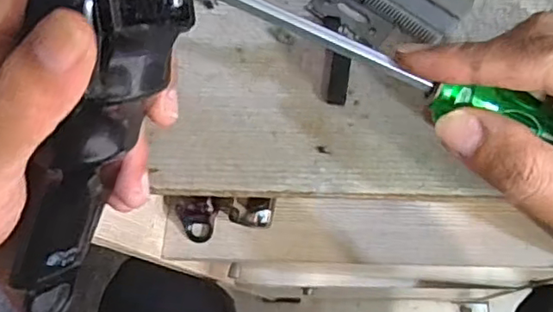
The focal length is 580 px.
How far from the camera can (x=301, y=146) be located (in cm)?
25.9

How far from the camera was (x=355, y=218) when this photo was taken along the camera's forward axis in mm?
520

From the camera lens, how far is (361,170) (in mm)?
252

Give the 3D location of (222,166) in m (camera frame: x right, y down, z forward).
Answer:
(-0.023, 0.004, 0.262)

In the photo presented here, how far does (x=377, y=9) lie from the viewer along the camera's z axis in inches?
10.63

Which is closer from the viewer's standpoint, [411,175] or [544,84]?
[544,84]

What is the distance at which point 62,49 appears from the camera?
0.175 metres

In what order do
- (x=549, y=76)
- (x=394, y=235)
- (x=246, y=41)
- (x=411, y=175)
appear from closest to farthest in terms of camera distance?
(x=549, y=76)
(x=411, y=175)
(x=246, y=41)
(x=394, y=235)

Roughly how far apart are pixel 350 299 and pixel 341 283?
37.1 centimetres

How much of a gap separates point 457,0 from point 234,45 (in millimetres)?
110

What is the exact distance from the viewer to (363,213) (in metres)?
0.520

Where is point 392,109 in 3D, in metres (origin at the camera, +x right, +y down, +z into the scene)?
(0.053, -0.021, 0.260)

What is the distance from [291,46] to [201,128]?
0.057m

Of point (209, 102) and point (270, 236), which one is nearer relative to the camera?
point (209, 102)

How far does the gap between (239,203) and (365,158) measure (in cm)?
26.8

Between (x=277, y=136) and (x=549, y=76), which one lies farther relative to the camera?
(x=277, y=136)

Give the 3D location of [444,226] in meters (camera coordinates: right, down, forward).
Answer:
(0.149, 0.063, 0.506)

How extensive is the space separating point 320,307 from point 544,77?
1.007m

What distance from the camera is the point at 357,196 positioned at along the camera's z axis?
0.252 m

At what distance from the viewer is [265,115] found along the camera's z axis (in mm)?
265

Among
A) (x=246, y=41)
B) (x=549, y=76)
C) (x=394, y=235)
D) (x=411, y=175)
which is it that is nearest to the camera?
(x=549, y=76)

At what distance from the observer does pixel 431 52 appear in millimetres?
189

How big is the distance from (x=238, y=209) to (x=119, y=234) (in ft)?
0.309
